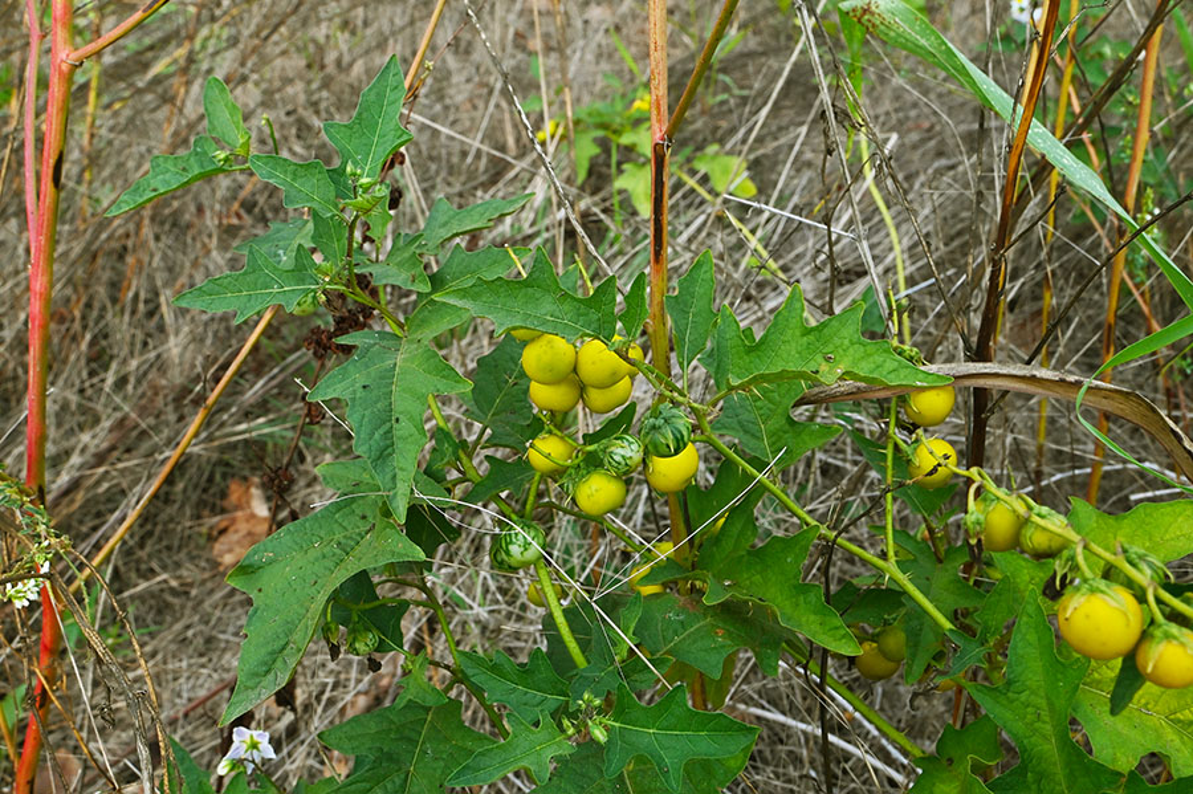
Estimate how far from the lens the leaf with holes at (389,403) is.
Roughly 383 mm.

How far away from the viewer does the green leaf at (807,351) sit?
Roughly 379 mm.

What's the camera depth reading for the thorny stem at (826,530)?
Roughly 416 mm.

Give the 3D distance separating the thin dry stick at (179,447) and the green leaf at (807,351).
Roughly 256 mm.

What's the range from the camera to the thin dry stick at (179,447)?
Roughly 522 mm.

What depth would a depth sensor at the camera report for pixel (80,450)?
Roughly 750 mm.

In this picture, how far from the camera is the berry cluster at (601,395)?
Roughly 400 mm.

